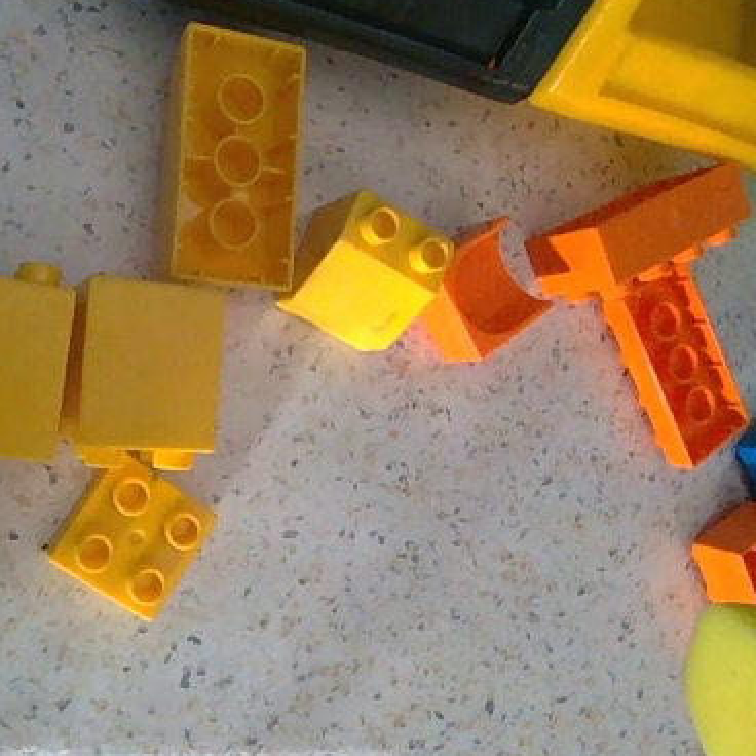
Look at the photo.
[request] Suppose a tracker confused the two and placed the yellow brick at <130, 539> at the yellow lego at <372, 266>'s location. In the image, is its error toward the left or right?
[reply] right
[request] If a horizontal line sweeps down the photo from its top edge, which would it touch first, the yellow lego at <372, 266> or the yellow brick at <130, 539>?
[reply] the yellow lego
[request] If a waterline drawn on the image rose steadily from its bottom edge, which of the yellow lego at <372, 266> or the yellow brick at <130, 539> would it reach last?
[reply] the yellow lego
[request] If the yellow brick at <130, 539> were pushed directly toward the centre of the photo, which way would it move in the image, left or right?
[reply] right
